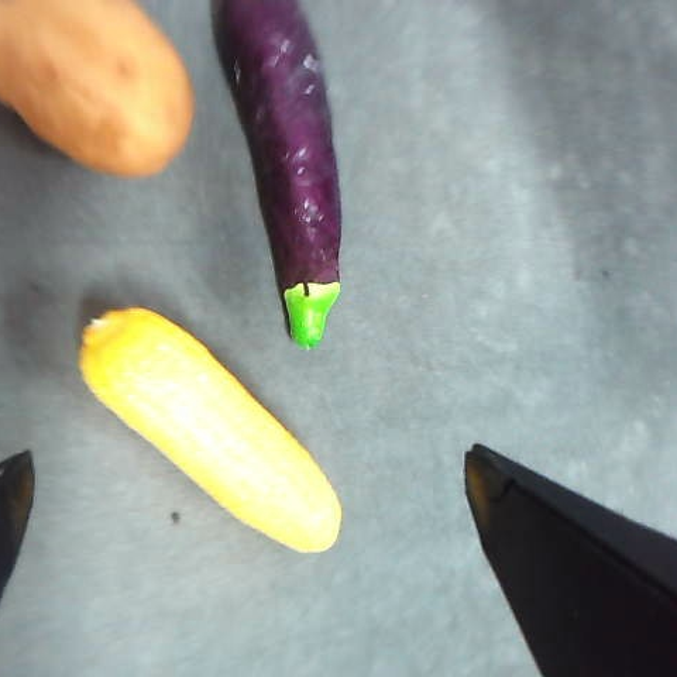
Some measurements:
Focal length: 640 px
Question: Imagine someone sliding the purple eggplant near x=264, y=41 over to the yellow corn cob near x=148, y=370. Right or left, in the image?
Answer: left

Question: The potato near x=89, y=71 right or left of gripper?
Answer: left

Question: The potato near x=89, y=71 remains still. In the picture, must the yellow corn cob near x=148, y=370 travel down or up to get to it?
Answer: up

Question: moving the gripper 7.2 cm forward: do the fingertips end up past the potato near x=89, y=71?
Answer: No

Question: Which direction in the image, down or up, should the purple eggplant near x=264, y=41 be moved toward the yellow corn cob near x=148, y=370?
Answer: down

